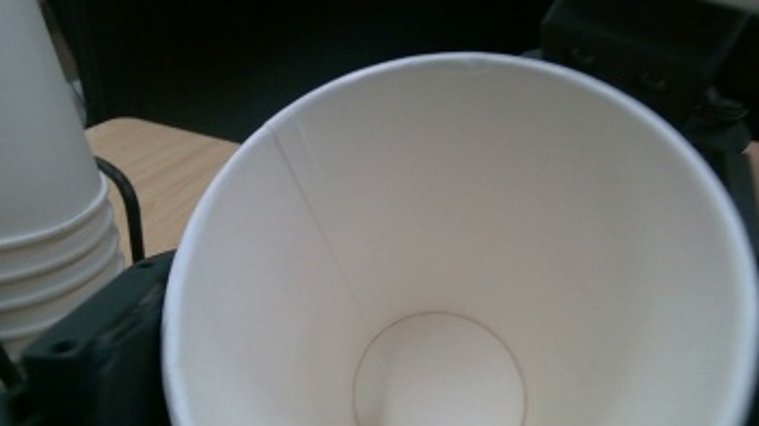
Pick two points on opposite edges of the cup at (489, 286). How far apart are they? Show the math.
Actual span ≈ 8.0 cm
Opposite edges: (169, 286), (757, 286)
Span in pixels = 757 − 169 = 588 px
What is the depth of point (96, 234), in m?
0.208
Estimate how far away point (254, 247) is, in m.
0.084
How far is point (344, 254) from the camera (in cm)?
10.4
